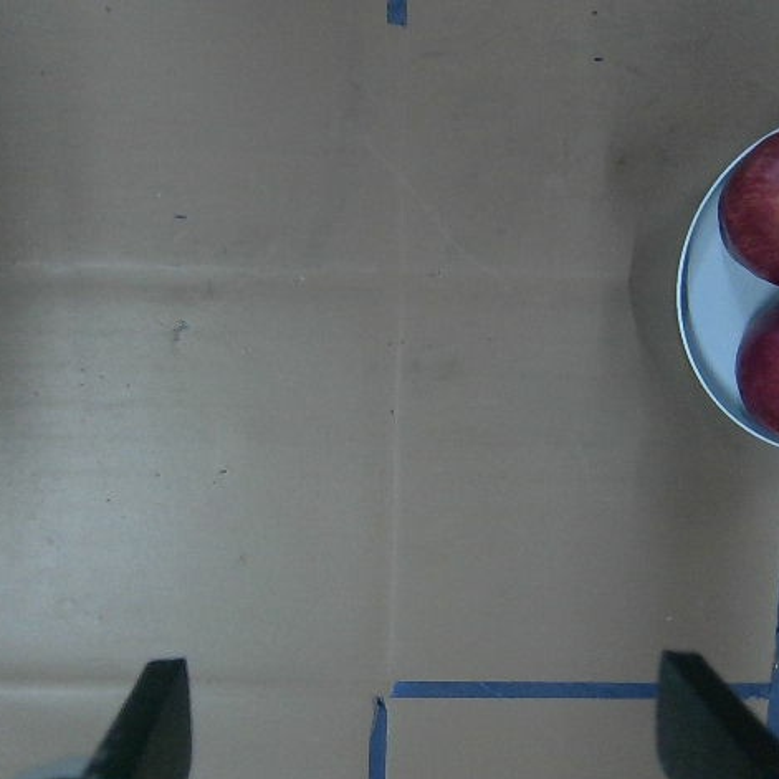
> Where, right or left, would the plate at 720,296 be in a top-bottom flipped copy of the picture?
Right.
> With 12 o'clock as straight ahead, which is closer to the direction of the plate at 720,296 for a viewer in front of the camera looking back at it: 9 o'clock or 3 o'clock?
9 o'clock.
